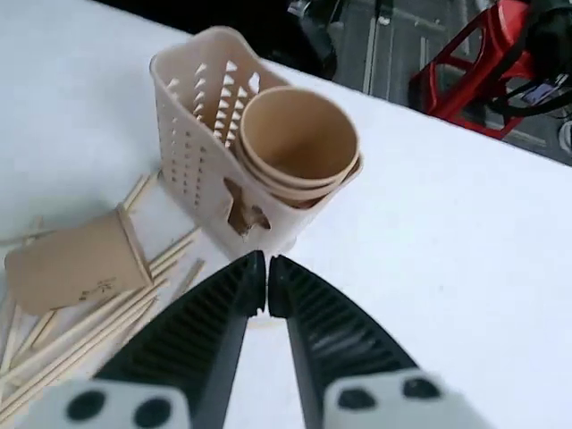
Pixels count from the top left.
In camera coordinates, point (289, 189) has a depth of 246 mm.
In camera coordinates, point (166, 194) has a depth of 398 mm.
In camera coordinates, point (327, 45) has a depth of 759 mm.
